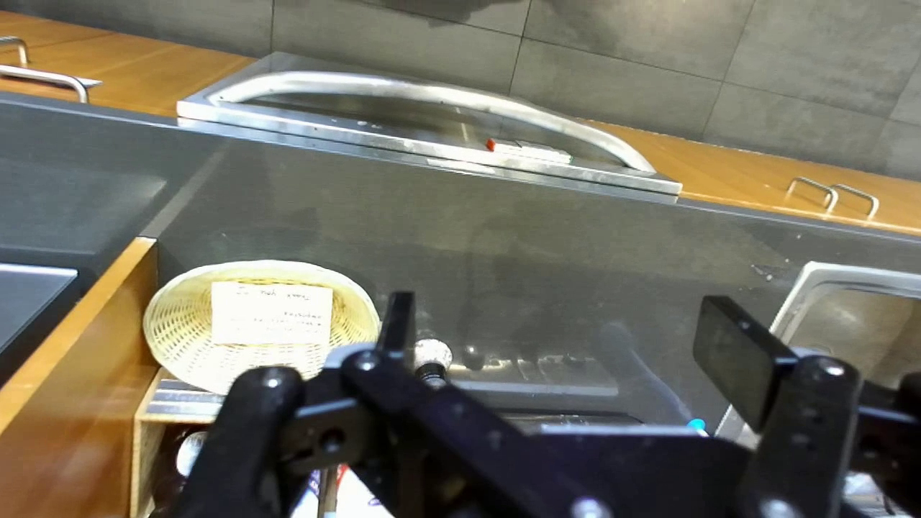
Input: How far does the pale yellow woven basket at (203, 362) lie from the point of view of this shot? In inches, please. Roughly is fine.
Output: 23 inches
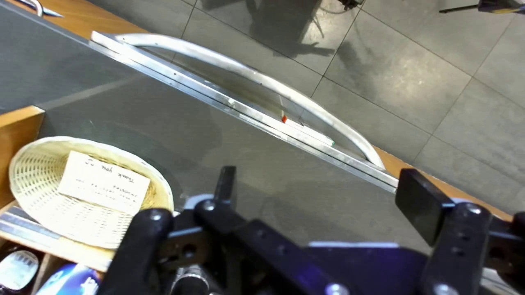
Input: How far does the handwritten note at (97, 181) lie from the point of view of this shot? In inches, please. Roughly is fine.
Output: 19 inches
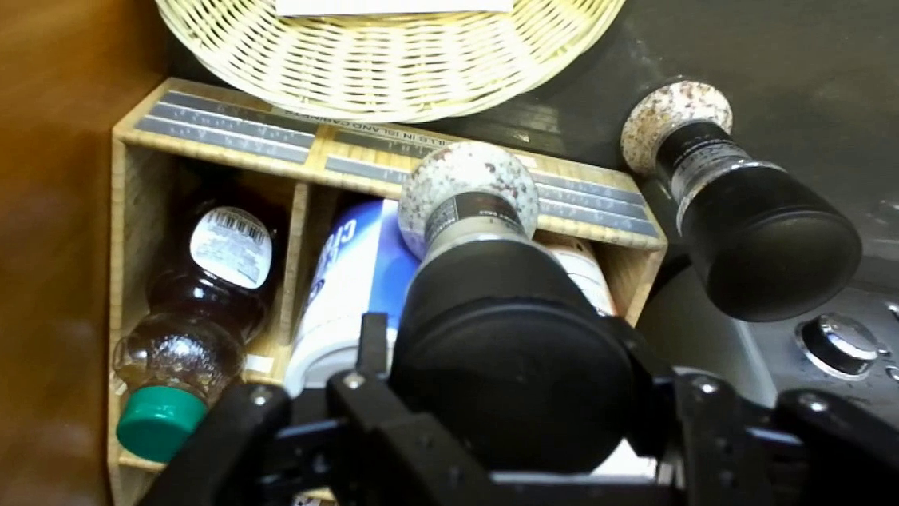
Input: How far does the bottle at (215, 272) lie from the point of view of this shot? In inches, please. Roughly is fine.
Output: 13 inches
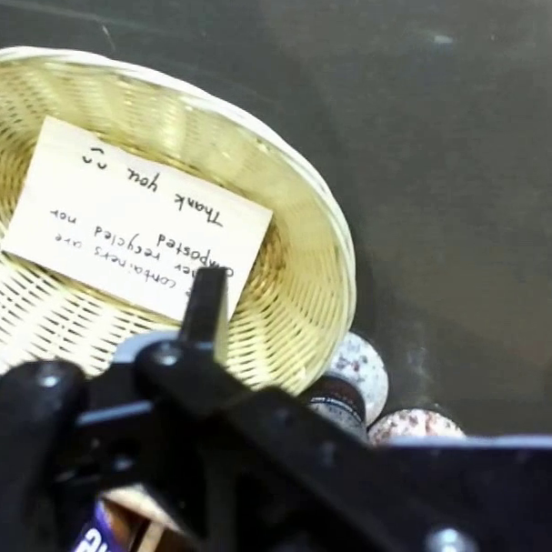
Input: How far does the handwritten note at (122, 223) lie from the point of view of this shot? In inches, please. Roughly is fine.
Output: 14 inches
